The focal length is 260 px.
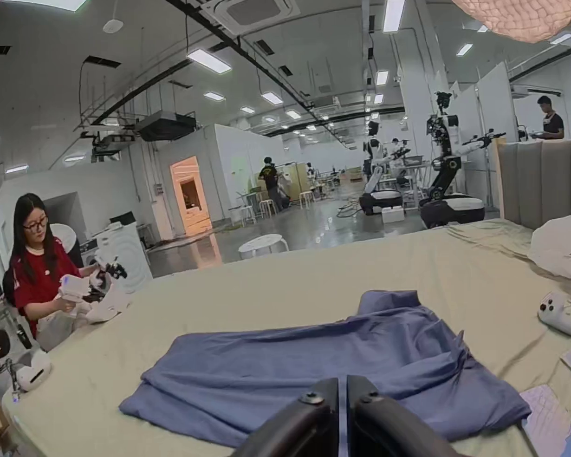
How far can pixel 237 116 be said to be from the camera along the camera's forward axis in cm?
798.7

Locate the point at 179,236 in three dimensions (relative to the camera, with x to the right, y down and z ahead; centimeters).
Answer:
(-324.6, 16.9, 775.3)

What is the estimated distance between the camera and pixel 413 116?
5225 millimetres

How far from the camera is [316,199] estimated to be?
7161 mm

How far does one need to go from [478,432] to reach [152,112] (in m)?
8.66

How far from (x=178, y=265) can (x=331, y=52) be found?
6.84m

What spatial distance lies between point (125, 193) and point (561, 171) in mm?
8913

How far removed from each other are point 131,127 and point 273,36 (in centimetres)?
458.1

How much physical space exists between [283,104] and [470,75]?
573.3cm

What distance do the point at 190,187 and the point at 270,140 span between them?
2.80 metres

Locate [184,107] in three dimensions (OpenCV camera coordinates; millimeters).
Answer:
(-3104, -3552, 7112)

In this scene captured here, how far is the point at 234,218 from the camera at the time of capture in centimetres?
711.2

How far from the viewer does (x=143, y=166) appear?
7.33 m

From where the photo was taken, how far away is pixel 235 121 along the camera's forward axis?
8045 mm

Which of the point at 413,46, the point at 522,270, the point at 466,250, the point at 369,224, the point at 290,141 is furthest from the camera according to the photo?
the point at 290,141

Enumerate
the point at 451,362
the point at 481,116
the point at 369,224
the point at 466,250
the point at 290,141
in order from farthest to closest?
the point at 290,141 > the point at 369,224 > the point at 481,116 > the point at 466,250 > the point at 451,362

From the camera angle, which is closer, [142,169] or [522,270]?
[522,270]

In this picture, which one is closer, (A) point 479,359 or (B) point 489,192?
(A) point 479,359

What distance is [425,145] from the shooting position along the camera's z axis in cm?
518.7

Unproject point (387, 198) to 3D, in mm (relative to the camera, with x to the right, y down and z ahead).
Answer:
(1560, -496, 3881)

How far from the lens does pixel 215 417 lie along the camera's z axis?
0.35m

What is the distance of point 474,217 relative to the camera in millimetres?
2210

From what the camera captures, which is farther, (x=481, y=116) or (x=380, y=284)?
(x=481, y=116)
